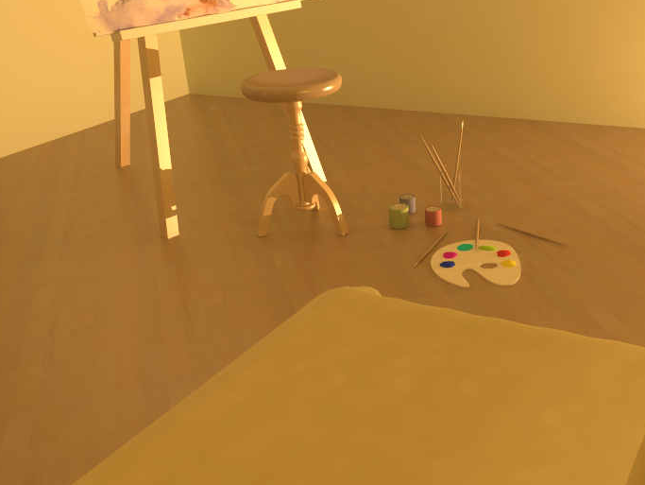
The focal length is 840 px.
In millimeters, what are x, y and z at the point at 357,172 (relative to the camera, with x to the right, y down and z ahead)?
(155, -306, 3697)

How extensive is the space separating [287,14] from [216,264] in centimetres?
240

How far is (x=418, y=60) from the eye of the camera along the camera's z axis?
4.51 m

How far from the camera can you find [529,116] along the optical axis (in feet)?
14.0

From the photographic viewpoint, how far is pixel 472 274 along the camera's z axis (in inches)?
104

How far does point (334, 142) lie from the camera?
4174mm

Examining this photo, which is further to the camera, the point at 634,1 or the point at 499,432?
the point at 634,1

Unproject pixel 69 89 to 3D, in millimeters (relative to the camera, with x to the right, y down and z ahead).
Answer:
(-1363, -823, 4699)

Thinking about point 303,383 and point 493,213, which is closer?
point 303,383

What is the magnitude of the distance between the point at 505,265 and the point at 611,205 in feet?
2.24

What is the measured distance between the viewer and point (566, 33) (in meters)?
4.02

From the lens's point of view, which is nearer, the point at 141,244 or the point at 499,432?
the point at 499,432

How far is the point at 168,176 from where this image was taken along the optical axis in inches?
124

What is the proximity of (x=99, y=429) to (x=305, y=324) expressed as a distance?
0.78 metres

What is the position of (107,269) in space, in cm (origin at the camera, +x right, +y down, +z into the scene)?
(-73, 10, 293)

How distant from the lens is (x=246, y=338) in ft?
7.80

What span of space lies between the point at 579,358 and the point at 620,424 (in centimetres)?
18

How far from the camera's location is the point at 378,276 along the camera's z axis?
2683 mm

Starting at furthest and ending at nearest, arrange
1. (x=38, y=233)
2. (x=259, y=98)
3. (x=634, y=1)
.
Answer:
(x=634, y=1) > (x=38, y=233) > (x=259, y=98)

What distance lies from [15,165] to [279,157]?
1.31 m

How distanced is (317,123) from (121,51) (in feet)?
3.89

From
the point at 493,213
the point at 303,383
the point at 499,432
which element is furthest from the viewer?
the point at 493,213

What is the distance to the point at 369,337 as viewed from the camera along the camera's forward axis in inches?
57.0
